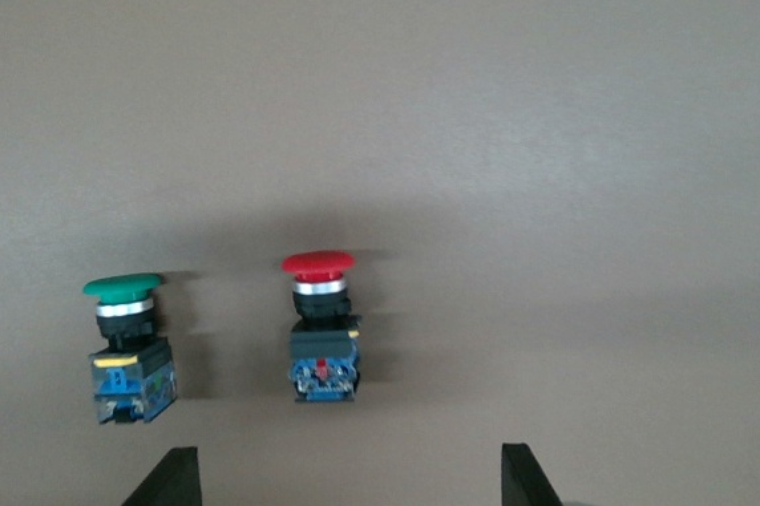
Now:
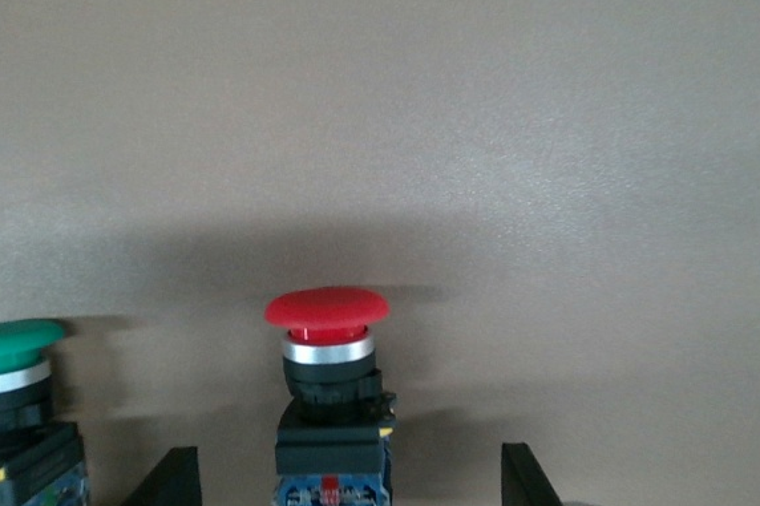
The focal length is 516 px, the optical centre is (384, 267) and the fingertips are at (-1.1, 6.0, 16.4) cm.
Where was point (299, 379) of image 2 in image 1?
[301, 303]
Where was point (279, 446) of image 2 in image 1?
[292, 343]
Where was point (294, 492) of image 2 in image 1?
[300, 369]
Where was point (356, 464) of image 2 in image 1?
[336, 352]
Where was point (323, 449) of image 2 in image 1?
[317, 344]
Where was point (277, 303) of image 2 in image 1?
[288, 260]
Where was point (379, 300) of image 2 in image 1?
[349, 258]
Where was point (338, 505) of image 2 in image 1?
[326, 376]
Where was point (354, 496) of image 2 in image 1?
[334, 370]
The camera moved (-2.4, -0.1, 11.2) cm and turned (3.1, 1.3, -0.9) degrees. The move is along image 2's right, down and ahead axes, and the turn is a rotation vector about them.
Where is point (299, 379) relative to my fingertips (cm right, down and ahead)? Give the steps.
In image 1: (301, 303)
Lens distortion: small
Without the rotation = (301, 303) rotated by (-3.1, -1.3, 0.9) degrees = (288, 330)
Shift in y = 330 - 379 = -49 px
Pixels from centre = 330 - 267 = 63 px
Depth = (focal length * move down - pixels from centre * move ahead) / shift = (516 * (-0.1) - 63 * 11.2) / (-49) = (-51.6 - 705.6) / (-49) = -757.2 / (-49) = 15.5 cm
Right of the camera = (x - centre x) * depth / focal length = (299 - 384) * 15.5 / 516 = -2.6 cm
Down from the camera = (y - centre y) * depth / focal length = (379 - 267) * 15.5 / 516 = 3.4 cm
From the fingertips = (right, down, depth) - fingertips = (-2.6, 3.4, 15.5) - (-1.1, 6.0, 16.4) = (-1.5, -2.6, -0.9) cm
Between the fingers? no
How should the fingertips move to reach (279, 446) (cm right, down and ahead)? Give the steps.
In image 1: (292, 343)
Lens distortion: small
Without the rotation = (292, 343) rotated by (-3.1, -1.3, 0.9) degrees = (278, 371)
Shift in y = 371 - 446 = -75 px
Pixels from centre = 371 - 267 = 104 px
Depth = (focal length * move down - pixels from centre * move ahead) / shift = (516 * (-0.1) - 104 * 11.2) / (-75) = (-51.6 - 1164.8) / (-75) = -1216.4 / (-75) = 16.2 cm
Right of the camera = (x - centre x) * depth / focal length = (279 - 384) * 16.2 / 516 = -3.3 cm
Down from the camera = (y - centre y) * depth / focal length = (446 - 267) * 16.2 / 516 = 5.6 cm
From the fingertips = (right, down, depth) - fingertips = (-3.3, 5.6, 16.2) - (-1.1, 6.0, 16.4) = (-2.2, -0.4, -0.2) cm
Between the fingers? maybe
